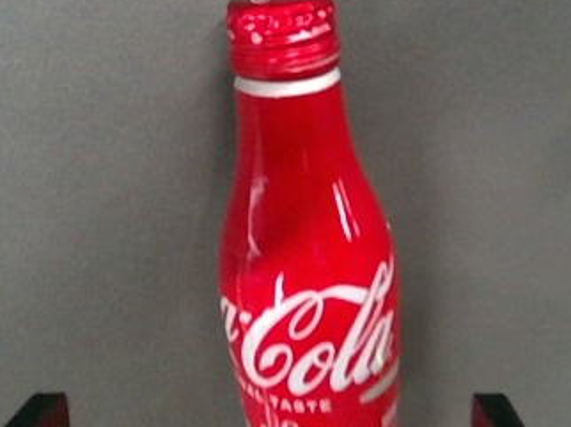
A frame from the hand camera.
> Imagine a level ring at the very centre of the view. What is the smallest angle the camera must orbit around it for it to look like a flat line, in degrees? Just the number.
64
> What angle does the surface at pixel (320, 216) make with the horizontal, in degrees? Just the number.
22
